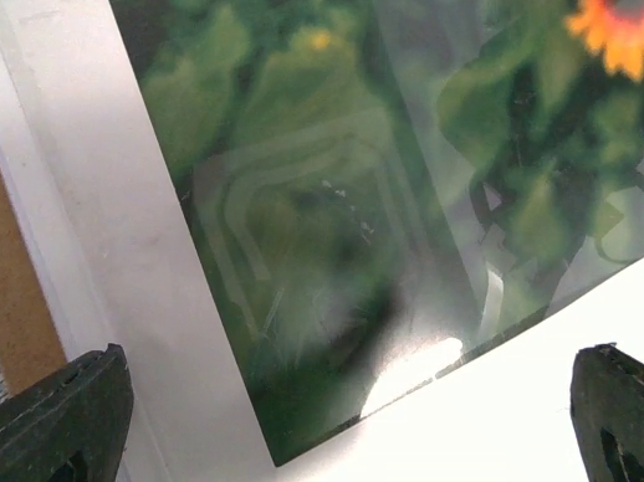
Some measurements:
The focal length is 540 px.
How much should the claw move across and up or down to aim at the brown backing board located at (x=1, y=271)? Roughly is fine. Reply in plain English. Move 6 cm left and 2 cm up to align with the brown backing board located at (x=1, y=271).
